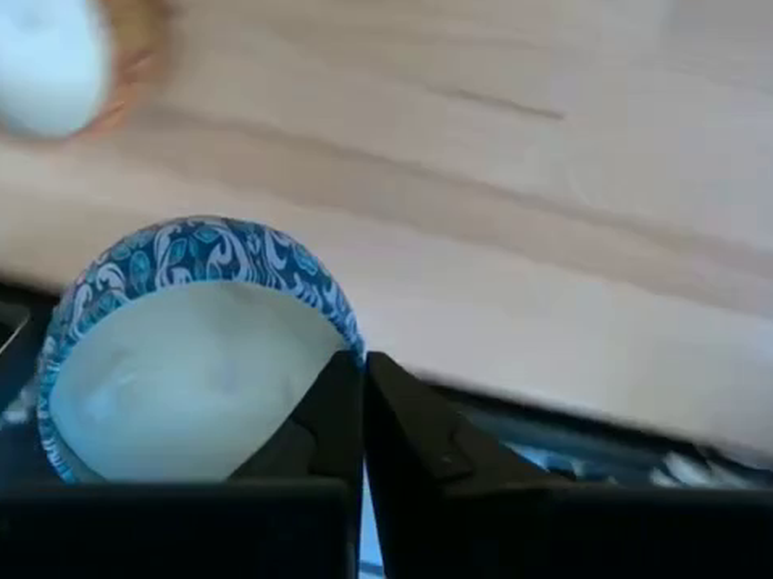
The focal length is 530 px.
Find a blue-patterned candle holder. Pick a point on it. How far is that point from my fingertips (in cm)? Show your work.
Where the fingertips would meet: pixel (367, 378), depth: about 10.9 cm
Blue-patterned candle holder: pixel (200, 326), depth: about 10.4 cm
Forward = object depth - fingertip depth = 10.4 - 10.9 = -0.5 cm
Right of the fingertips: about -3.3 cm
Down from the fingertips: about -1.1 cm
Straight-line distance = sqrt(forward^2 + right^2 + down^2) = sqrt((-0.5)^2 + (-3.3)^2 + (-1.1)^2) = 3.5 cm
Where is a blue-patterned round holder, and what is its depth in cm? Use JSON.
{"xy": [197, 249], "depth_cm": 9.9}
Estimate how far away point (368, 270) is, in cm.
21.0
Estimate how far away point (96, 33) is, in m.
0.139
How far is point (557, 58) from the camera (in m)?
0.159
